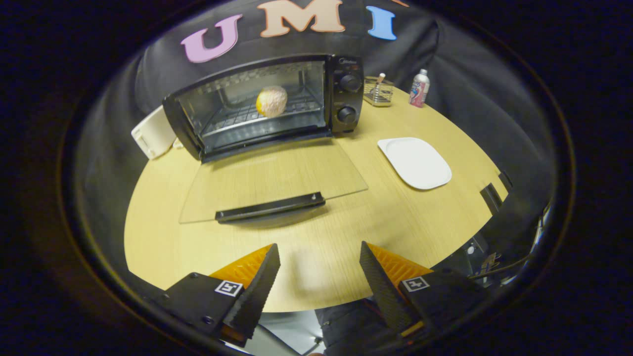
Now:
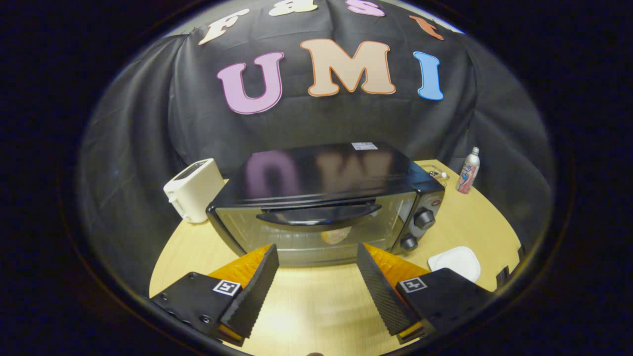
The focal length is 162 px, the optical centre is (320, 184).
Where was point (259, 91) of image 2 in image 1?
[217, 43]
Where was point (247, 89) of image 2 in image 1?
[206, 44]
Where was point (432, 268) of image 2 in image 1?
[383, 151]
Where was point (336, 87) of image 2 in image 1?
[287, 29]
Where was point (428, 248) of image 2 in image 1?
[376, 135]
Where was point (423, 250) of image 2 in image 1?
[370, 136]
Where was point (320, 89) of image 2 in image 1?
[271, 31]
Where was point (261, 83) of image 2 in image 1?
[219, 37]
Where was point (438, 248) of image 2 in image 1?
[388, 135]
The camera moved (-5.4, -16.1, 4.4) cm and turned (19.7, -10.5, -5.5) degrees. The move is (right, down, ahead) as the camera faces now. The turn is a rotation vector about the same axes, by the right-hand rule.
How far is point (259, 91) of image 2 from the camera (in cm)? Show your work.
Same point in image 1: (217, 43)
Lens distortion: too large to triangulate
Depth ≈ 50.9 cm
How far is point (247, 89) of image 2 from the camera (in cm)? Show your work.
Same point in image 1: (206, 44)
Lens distortion: too large to triangulate
Depth ≈ 49.8 cm
